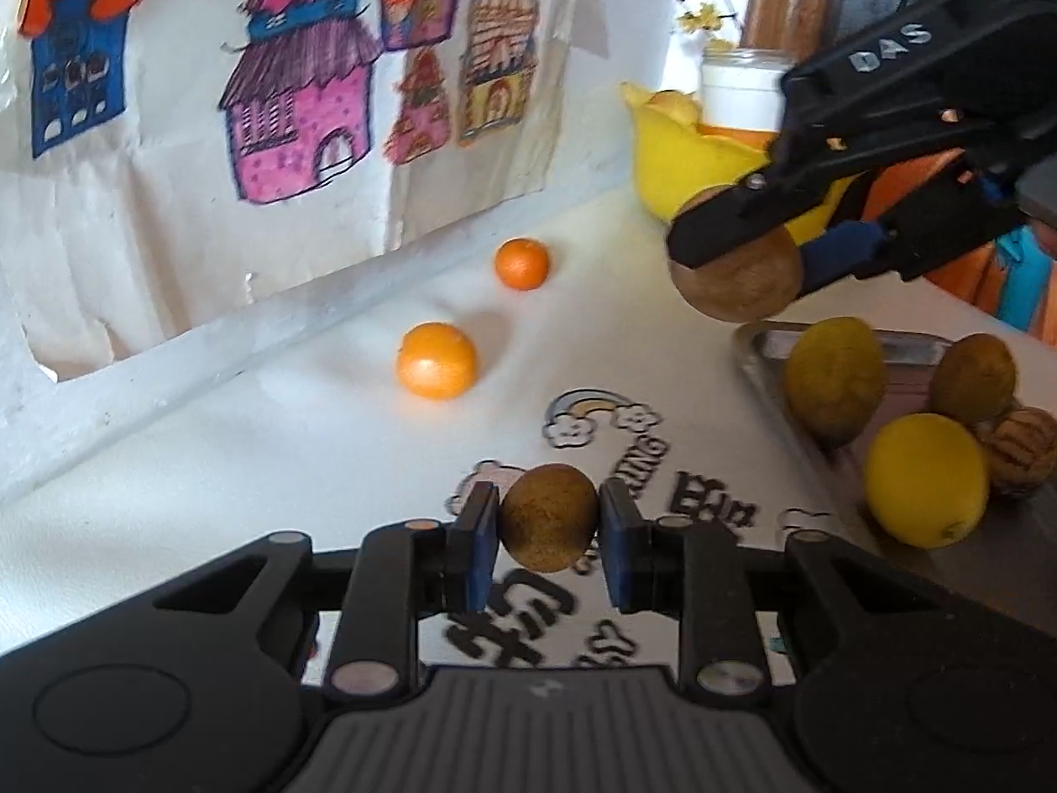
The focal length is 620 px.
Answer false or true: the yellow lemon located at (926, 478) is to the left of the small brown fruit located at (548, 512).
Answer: false
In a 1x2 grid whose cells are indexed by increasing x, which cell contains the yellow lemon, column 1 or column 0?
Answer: column 1
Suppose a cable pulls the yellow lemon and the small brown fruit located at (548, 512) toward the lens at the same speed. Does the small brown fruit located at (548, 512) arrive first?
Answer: yes
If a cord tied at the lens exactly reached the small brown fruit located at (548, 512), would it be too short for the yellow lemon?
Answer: yes
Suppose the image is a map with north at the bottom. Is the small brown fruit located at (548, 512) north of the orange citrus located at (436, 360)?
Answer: yes
